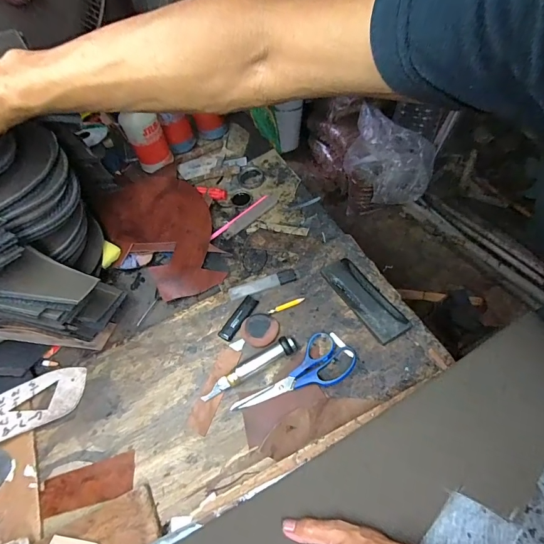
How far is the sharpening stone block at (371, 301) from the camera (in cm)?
53.9
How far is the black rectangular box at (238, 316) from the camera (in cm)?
54.9
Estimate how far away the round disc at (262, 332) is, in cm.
52.8
